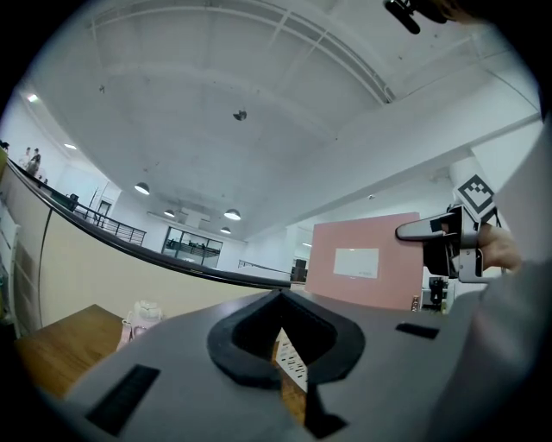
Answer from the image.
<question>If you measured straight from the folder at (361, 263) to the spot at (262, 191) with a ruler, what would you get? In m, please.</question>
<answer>4.4 metres</answer>
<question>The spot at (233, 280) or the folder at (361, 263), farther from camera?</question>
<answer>the spot at (233, 280)</answer>
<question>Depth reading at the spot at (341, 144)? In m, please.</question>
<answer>2.0 metres</answer>
